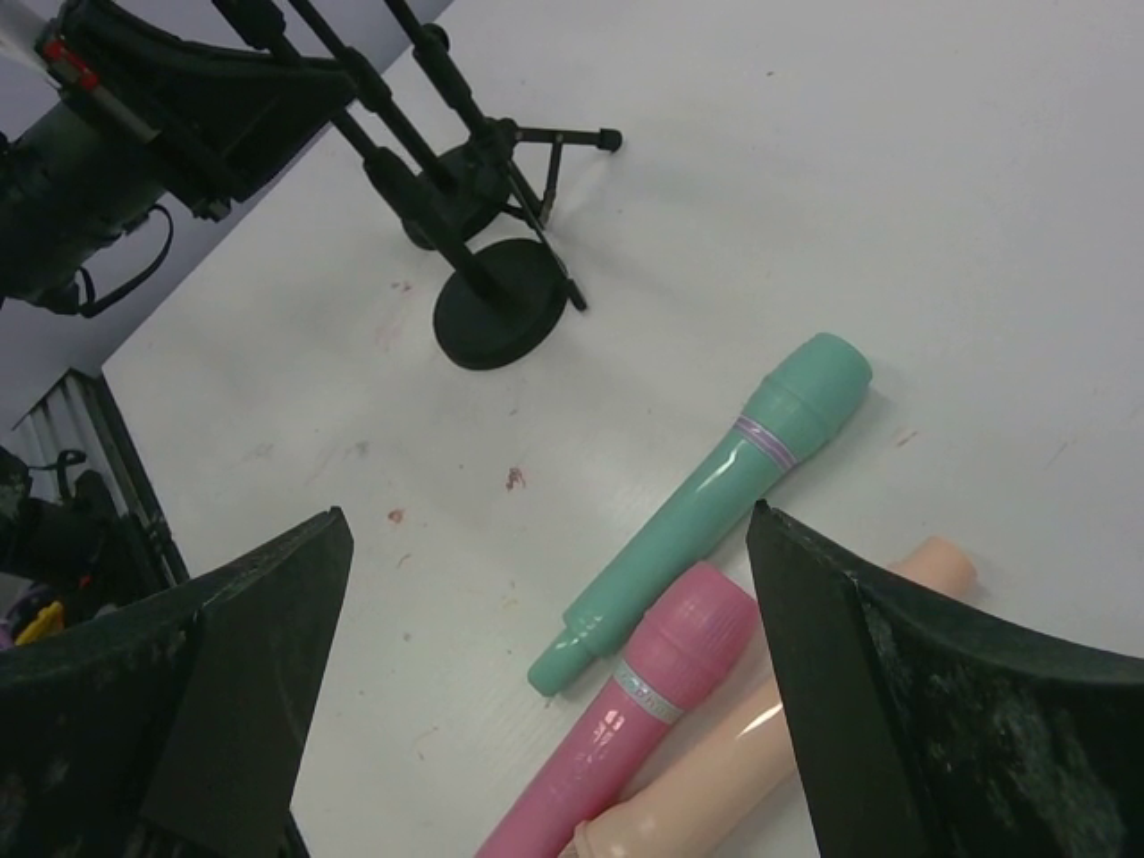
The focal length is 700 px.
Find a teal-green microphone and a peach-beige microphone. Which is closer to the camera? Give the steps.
Teal-green microphone: at (799, 406), depth ≈ 34.3 cm
Peach-beige microphone: at (692, 805), depth ≈ 28.8 cm
Compare the depths: 28.8 < 34.3
Closer: peach-beige microphone
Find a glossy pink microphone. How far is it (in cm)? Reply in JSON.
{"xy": [692, 635], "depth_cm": 31.4}
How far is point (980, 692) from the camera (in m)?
0.065
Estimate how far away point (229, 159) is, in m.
0.352
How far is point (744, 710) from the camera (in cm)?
30.1
